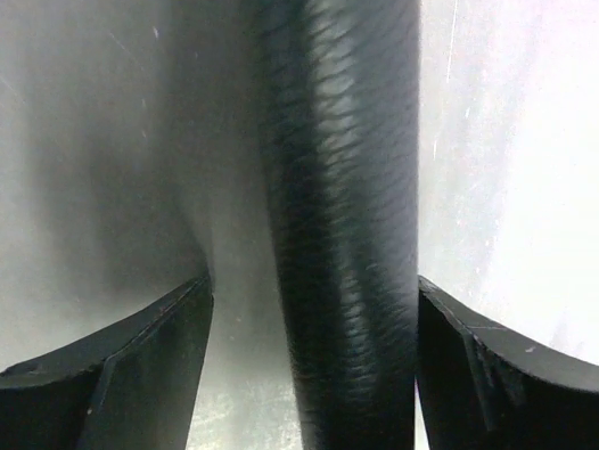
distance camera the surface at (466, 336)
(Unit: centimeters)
approximately 9.2cm
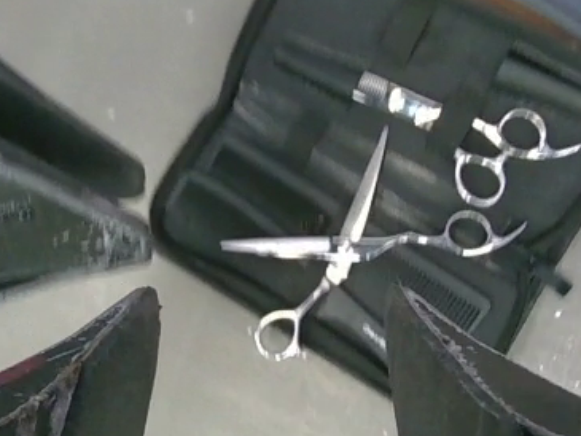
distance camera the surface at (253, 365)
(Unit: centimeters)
approximately 37.8cm
